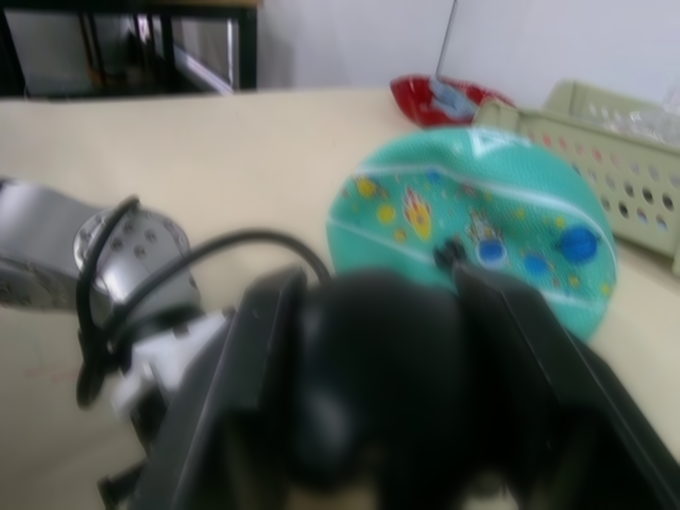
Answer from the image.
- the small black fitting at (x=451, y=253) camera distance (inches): 10
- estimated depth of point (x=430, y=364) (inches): 3
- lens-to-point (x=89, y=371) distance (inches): 7
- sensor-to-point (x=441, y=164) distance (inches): 10
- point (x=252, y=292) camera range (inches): 3
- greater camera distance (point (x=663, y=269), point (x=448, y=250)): point (x=663, y=269)
